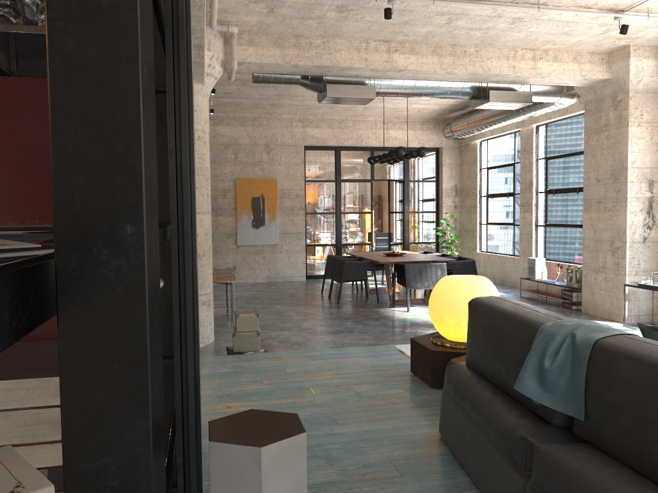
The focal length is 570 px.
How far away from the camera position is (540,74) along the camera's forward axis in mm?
7494

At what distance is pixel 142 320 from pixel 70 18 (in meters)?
0.14

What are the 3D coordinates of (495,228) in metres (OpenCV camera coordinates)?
(3.62, -0.38, 12.37)

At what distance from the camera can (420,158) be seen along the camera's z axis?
45.6ft

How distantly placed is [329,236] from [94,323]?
13.2 meters

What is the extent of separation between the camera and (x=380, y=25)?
647 cm

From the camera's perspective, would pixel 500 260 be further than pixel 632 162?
Yes

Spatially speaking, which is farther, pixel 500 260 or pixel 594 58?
pixel 500 260

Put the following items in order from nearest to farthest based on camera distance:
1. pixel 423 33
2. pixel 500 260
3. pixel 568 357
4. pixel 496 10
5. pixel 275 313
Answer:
pixel 568 357 < pixel 496 10 < pixel 423 33 < pixel 275 313 < pixel 500 260

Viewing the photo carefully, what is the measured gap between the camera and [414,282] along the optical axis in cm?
888

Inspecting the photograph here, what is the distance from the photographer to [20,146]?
131cm

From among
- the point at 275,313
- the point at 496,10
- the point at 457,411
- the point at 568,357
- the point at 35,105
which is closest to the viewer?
the point at 35,105

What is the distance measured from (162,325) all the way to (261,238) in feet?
35.3

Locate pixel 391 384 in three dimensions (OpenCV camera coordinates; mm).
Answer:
(387, 865, 3558)

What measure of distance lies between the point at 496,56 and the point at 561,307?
412 centimetres

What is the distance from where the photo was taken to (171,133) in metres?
1.17

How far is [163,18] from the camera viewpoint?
1.33 meters

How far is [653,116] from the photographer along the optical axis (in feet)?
25.1

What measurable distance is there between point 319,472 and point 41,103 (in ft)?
5.76

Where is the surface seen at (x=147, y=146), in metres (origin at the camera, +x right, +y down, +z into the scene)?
(-0.09, -0.05, 0.28)

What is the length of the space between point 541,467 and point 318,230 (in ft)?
38.8

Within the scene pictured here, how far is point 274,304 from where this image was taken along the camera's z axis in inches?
382

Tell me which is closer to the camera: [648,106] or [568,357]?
[568,357]
